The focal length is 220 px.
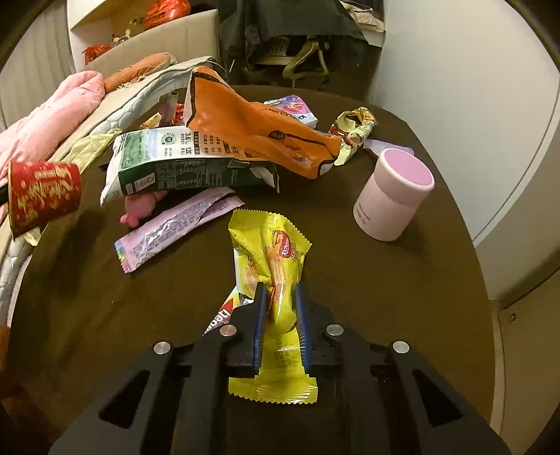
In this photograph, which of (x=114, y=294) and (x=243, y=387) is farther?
(x=114, y=294)

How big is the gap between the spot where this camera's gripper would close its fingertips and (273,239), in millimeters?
35

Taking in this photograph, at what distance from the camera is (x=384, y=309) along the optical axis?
142mm

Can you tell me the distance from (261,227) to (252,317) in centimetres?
6.4

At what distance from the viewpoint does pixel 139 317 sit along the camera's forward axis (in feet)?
0.40

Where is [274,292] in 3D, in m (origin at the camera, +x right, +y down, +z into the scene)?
(-0.003, 0.031, 0.116)

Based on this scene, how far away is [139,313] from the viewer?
0.12 metres

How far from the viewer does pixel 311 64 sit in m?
0.82

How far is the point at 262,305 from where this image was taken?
0.10 m

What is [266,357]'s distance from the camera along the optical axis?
0.10 metres

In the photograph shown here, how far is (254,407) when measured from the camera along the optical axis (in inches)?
3.87

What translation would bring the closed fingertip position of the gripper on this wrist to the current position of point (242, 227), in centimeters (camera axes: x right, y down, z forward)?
(-2.5, -4.2, 0.8)

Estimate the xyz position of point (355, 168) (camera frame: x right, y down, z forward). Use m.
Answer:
(0.087, -0.078, 0.233)

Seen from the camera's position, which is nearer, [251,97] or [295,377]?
[295,377]

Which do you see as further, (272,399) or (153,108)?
(153,108)

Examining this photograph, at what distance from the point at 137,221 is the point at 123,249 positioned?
2.7 cm

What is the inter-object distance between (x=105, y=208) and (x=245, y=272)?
0.593ft

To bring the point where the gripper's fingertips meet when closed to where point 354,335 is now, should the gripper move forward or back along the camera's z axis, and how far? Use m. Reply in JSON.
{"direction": "back", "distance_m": 0.057}

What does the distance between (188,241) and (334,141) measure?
0.463 ft

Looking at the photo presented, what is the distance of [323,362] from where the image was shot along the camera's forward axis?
0.209 feet

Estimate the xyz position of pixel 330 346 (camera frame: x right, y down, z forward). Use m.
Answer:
(0.019, 0.041, 0.071)

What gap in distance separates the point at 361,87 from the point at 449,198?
55.14 inches

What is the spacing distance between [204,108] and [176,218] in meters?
0.09

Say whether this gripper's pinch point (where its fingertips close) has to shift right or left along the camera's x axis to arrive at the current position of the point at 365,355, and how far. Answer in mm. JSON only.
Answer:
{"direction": "right", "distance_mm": 28}

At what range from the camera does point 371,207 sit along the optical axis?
0.16 metres

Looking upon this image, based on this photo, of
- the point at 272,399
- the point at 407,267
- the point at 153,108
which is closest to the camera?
the point at 272,399

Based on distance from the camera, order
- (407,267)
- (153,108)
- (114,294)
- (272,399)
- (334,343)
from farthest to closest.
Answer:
(153,108) → (407,267) → (114,294) → (272,399) → (334,343)
